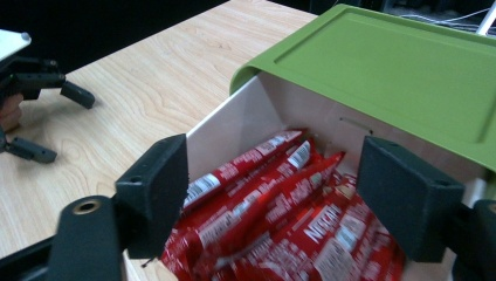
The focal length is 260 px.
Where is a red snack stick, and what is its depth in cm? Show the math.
Position in the image: (263, 217)
Edges: (259, 196), (280, 229)
Apparent size = √((280 − 259)² + (229 − 196)²) = 39 px
True size ≈ 2.2 cm
Depth = focal length × true size / apparent size = 260 × 2.2 / 39 = 14.7 cm
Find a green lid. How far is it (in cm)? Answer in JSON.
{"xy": [407, 69], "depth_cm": 15.8}
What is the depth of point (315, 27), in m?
0.197
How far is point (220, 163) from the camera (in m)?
0.184
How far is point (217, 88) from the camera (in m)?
0.363
